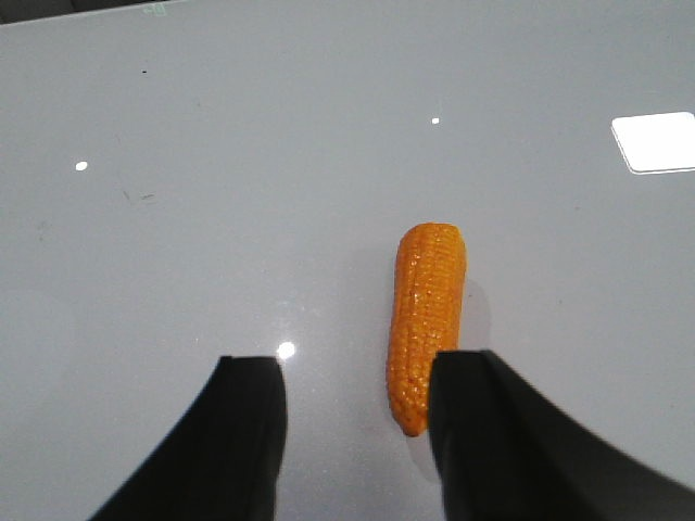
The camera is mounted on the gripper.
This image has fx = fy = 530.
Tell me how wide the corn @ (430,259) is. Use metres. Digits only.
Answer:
0.038
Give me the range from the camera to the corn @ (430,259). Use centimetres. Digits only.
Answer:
32.3
